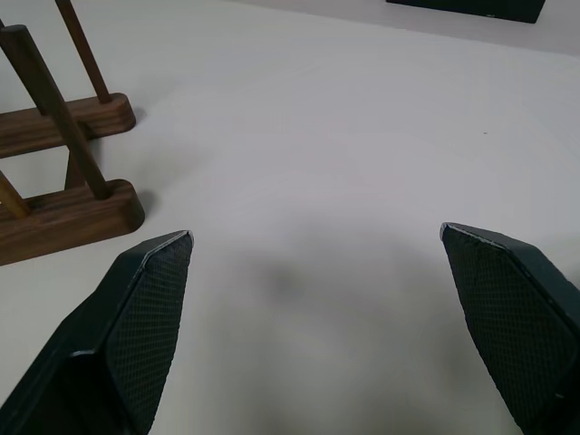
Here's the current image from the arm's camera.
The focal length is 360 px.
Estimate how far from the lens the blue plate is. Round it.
There isn't a blue plate in this view.
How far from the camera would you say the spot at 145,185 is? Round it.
The camera is 22cm from the spot at 145,185.
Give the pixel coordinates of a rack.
63,195
